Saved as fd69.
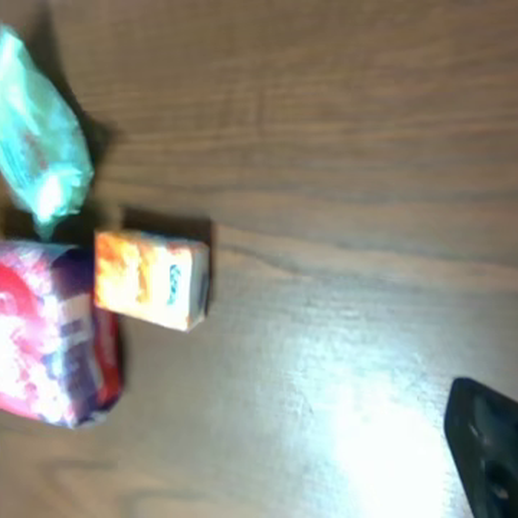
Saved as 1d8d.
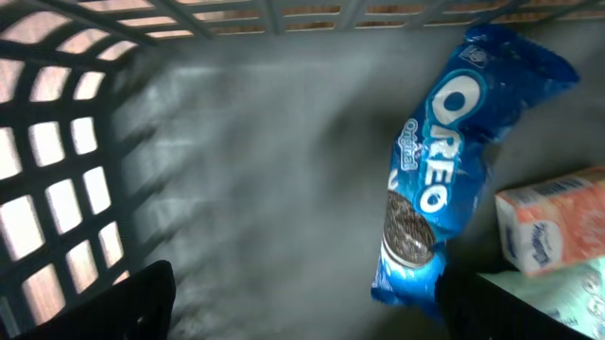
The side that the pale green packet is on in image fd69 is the left.
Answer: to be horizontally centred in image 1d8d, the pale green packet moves left.
